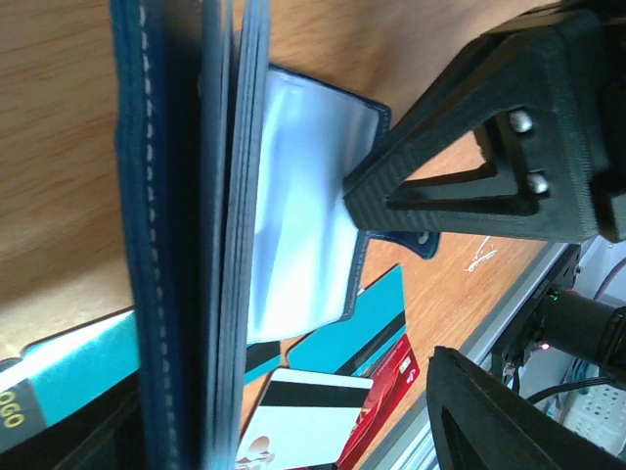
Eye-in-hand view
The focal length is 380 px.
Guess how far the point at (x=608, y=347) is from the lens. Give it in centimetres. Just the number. 35.7
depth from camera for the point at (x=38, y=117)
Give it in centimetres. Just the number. 9.2
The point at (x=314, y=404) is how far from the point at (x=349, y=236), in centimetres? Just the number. 9.5
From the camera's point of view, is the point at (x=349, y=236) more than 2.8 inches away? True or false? True.
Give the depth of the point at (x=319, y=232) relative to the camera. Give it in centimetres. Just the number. 15.2
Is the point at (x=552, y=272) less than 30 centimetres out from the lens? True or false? False.
